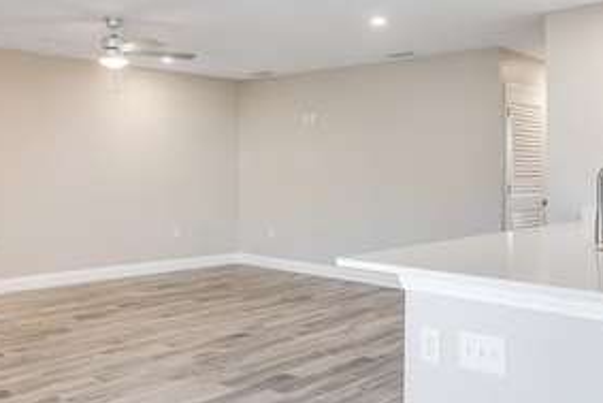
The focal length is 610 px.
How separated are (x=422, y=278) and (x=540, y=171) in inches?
194

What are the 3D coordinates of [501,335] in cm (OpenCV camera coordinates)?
(64, 43, 199)

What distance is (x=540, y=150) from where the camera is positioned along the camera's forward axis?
6.57 meters

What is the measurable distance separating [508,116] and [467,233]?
122cm

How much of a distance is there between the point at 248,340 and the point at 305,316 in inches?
34.3

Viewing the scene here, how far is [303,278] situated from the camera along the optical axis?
23.9 feet

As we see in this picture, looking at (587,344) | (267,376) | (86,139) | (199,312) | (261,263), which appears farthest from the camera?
(261,263)

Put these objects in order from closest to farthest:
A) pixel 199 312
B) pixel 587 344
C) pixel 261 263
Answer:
pixel 587 344, pixel 199 312, pixel 261 263

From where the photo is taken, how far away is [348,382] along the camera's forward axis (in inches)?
146

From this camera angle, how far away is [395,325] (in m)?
5.04

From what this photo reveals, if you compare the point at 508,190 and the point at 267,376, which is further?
the point at 508,190

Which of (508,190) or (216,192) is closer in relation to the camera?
(508,190)

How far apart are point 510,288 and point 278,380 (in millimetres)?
2155

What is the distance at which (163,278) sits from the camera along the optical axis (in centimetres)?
728

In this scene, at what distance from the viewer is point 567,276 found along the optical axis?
198cm

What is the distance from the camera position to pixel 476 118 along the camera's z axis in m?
6.16

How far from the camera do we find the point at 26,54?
6.38 metres

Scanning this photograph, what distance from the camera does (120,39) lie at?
5.33 m

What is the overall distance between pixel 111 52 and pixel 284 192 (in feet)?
11.2

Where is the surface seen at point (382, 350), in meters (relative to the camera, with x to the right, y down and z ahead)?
(0.57, 1.05, 4.35)

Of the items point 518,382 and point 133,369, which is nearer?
point 518,382

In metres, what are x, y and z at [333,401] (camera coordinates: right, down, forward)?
(0.18, 1.11, 3.39)

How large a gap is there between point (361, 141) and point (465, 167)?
1.36m
